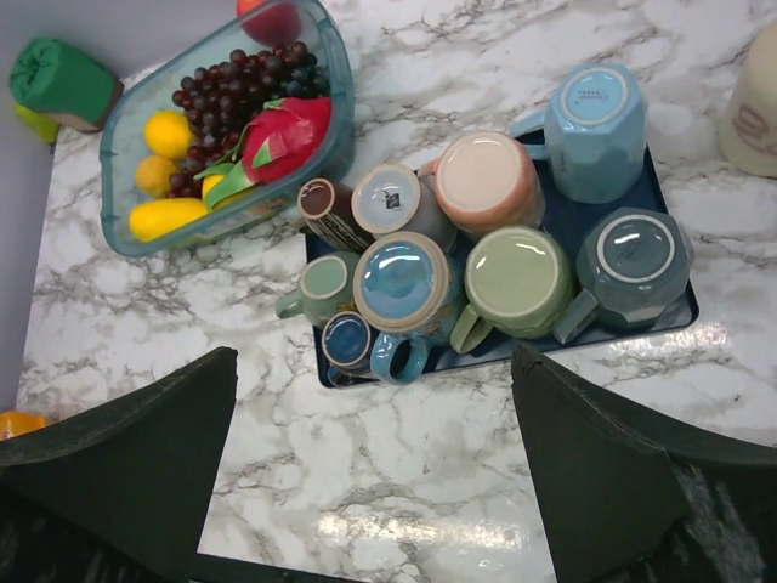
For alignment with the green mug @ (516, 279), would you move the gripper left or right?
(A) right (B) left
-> A
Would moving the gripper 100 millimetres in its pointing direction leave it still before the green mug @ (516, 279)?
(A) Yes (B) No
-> A
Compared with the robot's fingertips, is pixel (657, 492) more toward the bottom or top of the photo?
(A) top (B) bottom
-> B
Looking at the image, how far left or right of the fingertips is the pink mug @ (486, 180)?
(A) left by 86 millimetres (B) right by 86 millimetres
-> B
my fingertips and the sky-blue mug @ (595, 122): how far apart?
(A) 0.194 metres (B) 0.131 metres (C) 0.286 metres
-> C
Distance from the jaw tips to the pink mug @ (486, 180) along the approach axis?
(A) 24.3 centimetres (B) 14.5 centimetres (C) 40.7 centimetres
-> A
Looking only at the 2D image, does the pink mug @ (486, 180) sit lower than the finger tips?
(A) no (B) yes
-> A
